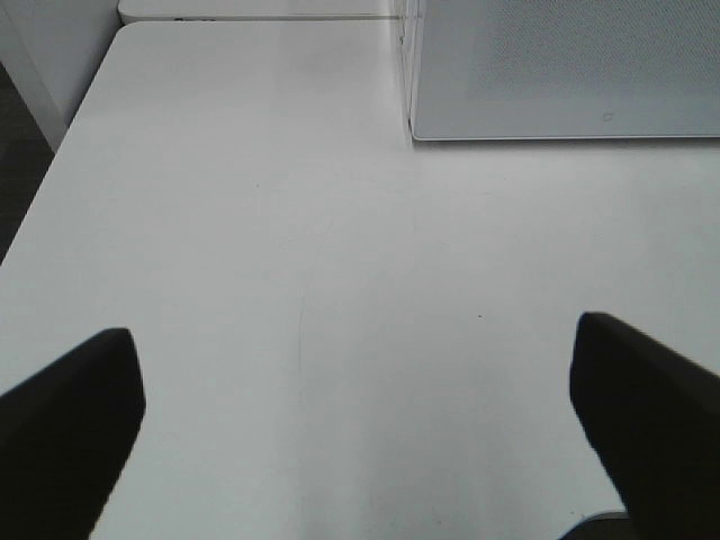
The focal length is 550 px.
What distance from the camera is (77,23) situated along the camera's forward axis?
60.2cm

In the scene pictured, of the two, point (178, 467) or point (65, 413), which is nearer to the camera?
point (65, 413)

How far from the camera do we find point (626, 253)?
1.521 ft

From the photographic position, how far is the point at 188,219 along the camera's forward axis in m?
0.49

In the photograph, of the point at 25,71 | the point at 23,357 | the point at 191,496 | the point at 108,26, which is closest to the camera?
the point at 191,496

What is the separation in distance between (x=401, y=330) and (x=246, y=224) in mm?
168

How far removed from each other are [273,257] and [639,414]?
0.38 m

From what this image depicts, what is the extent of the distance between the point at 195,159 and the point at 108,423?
463 mm

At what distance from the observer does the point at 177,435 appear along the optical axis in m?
0.37

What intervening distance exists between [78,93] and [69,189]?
0.15m

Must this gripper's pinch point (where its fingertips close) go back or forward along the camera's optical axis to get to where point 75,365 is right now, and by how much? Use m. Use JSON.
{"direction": "back", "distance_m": 0.022}

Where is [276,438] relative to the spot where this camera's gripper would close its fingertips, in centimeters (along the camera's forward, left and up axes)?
(24.6, 5.4, -9.5)

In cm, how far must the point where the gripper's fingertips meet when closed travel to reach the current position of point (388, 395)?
27.5

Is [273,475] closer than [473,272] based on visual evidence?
Yes

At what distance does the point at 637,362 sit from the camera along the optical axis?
98 mm

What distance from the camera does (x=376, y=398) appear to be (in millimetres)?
384

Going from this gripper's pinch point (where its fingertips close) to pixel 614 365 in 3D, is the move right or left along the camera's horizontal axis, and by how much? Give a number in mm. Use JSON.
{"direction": "right", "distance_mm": 48}

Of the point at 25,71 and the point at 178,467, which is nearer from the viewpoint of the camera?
the point at 178,467

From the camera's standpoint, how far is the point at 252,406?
381mm

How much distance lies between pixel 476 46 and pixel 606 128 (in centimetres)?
16.4

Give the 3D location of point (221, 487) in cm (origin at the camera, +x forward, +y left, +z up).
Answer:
(34.7, 8.5, -15.0)

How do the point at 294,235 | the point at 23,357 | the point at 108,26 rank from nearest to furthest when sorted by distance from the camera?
the point at 23,357 → the point at 294,235 → the point at 108,26

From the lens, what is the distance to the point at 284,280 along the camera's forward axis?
0.45 metres

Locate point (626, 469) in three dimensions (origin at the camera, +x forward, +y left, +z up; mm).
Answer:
(104, -50, -42)

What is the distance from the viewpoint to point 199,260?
46.2cm

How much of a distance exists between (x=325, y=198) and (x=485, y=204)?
5.69 inches

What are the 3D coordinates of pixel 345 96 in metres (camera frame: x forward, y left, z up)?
(0.603, 0.013, 0.162)
